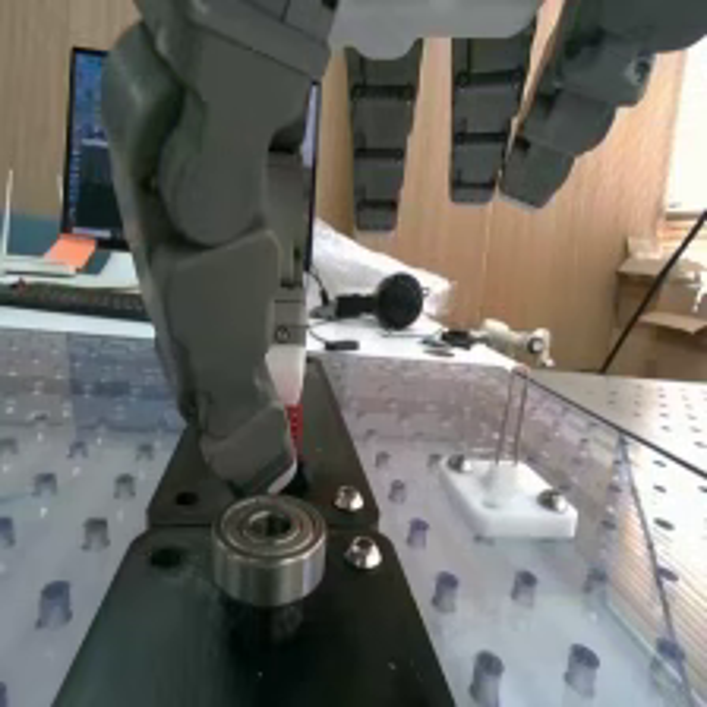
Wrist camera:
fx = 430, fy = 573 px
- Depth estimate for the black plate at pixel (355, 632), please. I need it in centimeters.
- Around 9.1 centimeters.
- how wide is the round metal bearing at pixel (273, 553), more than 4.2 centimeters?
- no
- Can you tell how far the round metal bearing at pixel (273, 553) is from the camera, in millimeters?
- 83 millimeters or so.
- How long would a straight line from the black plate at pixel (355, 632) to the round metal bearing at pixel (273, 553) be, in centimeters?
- About 2.3 centimeters apart.
